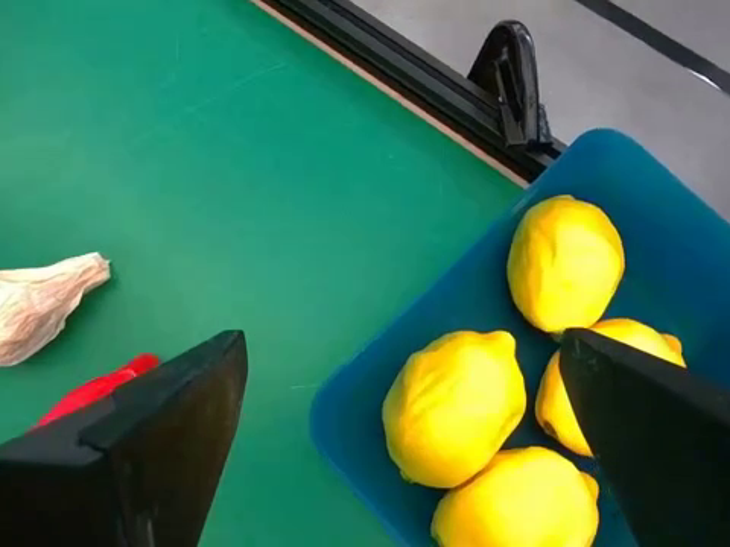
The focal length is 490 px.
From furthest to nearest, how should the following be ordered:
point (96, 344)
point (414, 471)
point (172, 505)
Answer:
point (96, 344), point (414, 471), point (172, 505)

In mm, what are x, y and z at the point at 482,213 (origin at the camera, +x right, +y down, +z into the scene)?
(65, -33, 277)

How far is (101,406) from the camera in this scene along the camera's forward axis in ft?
0.23

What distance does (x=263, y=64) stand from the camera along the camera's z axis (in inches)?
11.32

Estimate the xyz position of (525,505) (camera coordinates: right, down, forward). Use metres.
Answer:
(0.061, 0.088, 0.188)

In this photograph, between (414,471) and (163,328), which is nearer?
(414,471)

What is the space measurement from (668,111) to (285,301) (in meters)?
1.52

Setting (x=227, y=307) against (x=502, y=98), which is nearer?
(x=227, y=307)

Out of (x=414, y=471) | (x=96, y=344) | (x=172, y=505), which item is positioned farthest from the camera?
(x=96, y=344)

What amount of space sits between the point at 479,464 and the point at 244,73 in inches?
9.43

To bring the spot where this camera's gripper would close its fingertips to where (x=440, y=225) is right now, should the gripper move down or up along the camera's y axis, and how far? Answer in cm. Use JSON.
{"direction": "up", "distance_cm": 4.5}

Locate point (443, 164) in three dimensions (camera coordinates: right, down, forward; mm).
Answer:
(44, -62, 283)

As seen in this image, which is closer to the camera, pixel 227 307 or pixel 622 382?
pixel 622 382

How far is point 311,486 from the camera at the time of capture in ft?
0.74

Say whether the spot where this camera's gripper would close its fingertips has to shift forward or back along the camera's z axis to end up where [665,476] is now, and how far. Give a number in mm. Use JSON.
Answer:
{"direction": "back", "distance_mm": 32}

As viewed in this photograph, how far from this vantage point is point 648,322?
25.6cm

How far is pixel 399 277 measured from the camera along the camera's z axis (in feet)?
0.85

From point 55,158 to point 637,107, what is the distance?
150.7 centimetres

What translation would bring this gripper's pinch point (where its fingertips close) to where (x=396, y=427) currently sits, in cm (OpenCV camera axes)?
(0.5, 4.2, 8.7)

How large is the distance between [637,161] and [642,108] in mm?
1391

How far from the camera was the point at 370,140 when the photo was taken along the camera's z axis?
0.924ft

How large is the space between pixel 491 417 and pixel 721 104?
1650 millimetres

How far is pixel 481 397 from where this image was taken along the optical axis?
7.56 inches

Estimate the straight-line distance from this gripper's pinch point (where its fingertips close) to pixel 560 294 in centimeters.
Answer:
13.2

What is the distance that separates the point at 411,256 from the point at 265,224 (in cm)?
7.9

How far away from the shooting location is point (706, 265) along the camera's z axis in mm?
230

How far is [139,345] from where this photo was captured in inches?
9.15
